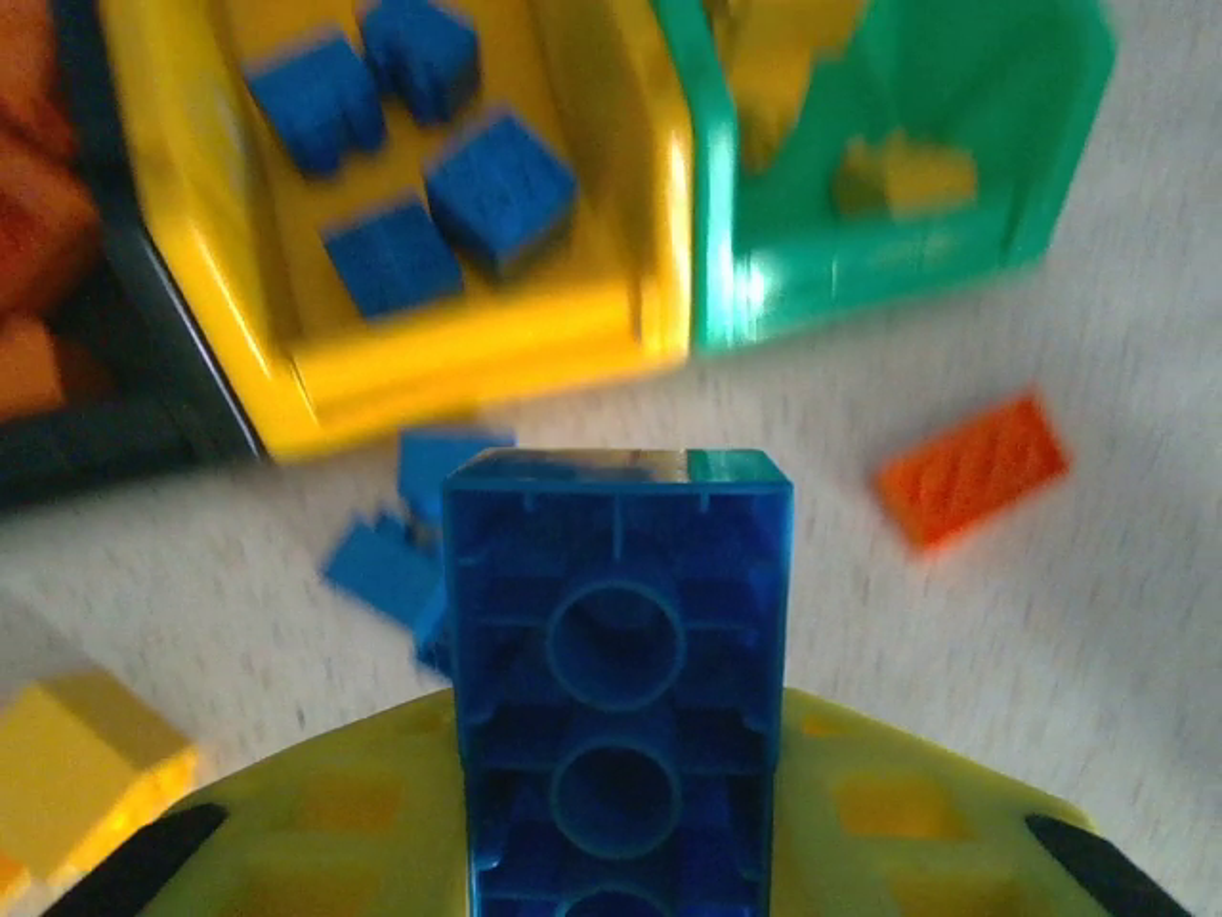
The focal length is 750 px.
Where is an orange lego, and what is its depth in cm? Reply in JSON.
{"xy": [982, 467], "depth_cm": 24.6}
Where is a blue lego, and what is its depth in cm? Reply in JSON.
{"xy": [617, 581], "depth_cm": 6.4}
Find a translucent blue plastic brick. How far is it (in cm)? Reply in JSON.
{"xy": [503, 195], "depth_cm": 20.1}
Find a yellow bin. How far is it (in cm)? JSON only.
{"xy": [325, 377], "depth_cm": 18.7}
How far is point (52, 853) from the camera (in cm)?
17.5
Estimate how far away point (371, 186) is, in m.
0.237
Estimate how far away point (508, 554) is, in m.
0.067
